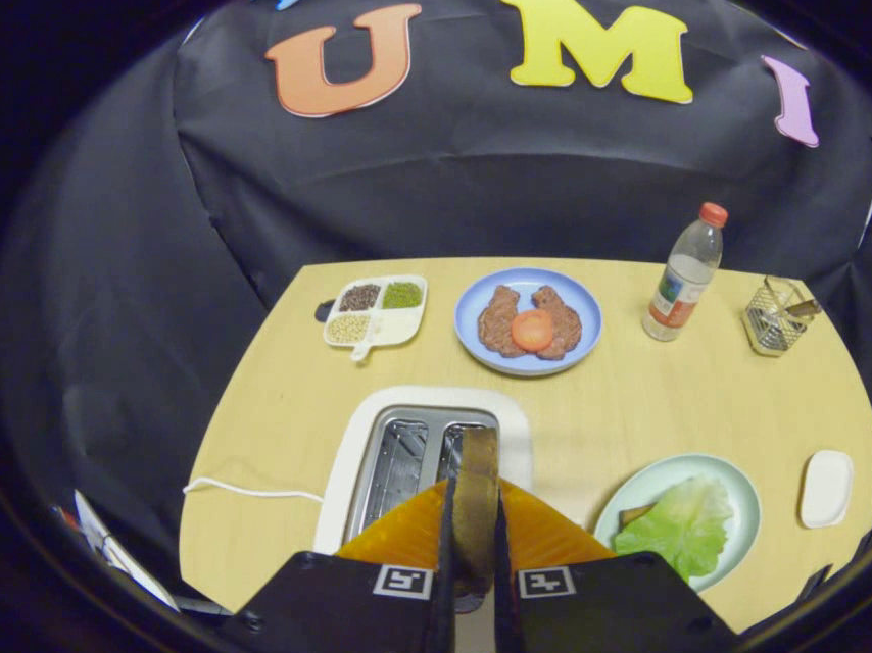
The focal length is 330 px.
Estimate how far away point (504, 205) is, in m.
0.614
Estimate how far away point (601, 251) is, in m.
0.688
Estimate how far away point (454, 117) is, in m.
0.462
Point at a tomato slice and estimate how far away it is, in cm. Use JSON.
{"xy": [532, 325], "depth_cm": 43.4}
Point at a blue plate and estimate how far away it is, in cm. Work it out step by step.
Pixel: (523, 278)
Endpoints: (454, 321), (601, 321)
Apparent span = 601 − 454 = 147 px
True span ≈ 20.7 cm
Distance from the camera = focal length × true span ÷ apparent span = 330 × 20.7 ÷ 147 = 46.5 cm
